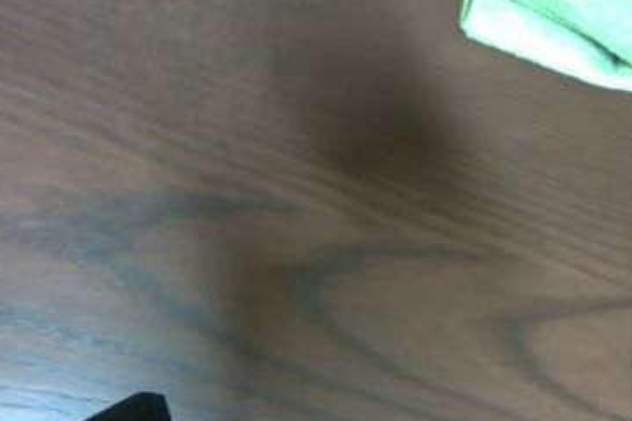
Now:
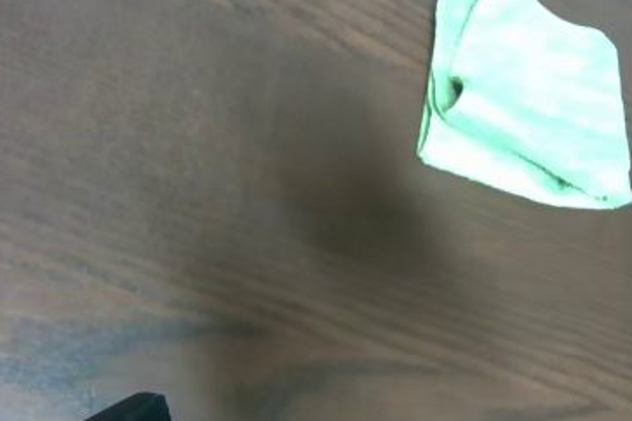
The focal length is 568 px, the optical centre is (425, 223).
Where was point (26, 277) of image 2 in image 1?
[50, 145]
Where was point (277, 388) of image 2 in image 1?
[314, 268]
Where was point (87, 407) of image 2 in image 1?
[122, 280]
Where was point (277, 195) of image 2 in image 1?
[310, 67]
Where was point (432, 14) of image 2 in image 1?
out of view
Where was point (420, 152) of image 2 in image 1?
[463, 23]
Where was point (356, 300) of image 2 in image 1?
[394, 180]
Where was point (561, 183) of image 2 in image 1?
[616, 61]
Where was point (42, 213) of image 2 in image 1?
[62, 77]
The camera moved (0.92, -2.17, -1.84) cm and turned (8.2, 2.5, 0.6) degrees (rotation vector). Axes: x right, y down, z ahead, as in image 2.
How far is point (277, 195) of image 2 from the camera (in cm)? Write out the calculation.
In image 1: (310, 67)
Lens distortion: small
Corrected for the turn = (310, 67) rotated by (-8.2, -2.5, -0.6) degrees = (286, 152)
Parallax in y = 152 - 195 = -43 px
Pixels from centre = 152 - 223 = -71 px
Depth = (focal length * move down - pixels from centre * move ahead) / parallax = (568 * (-2.17) - (-71) * (-1.84)) / (-43) = (-1232.56 - 130.64) / (-43) = -1363.2 / (-43) = 31.7 cm
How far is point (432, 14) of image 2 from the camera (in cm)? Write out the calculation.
In image 1: out of view, so can't triangulate
Estimated depth: about 39.9 cm
